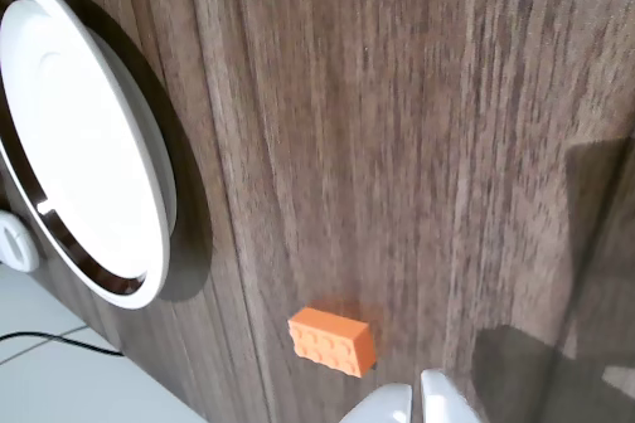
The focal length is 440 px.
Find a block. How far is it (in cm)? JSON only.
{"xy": [331, 339], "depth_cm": 17.0}
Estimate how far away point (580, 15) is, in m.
0.088
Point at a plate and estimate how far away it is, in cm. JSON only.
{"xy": [77, 150], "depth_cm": 25.5}
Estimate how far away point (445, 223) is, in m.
0.129
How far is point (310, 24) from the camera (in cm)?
13.0
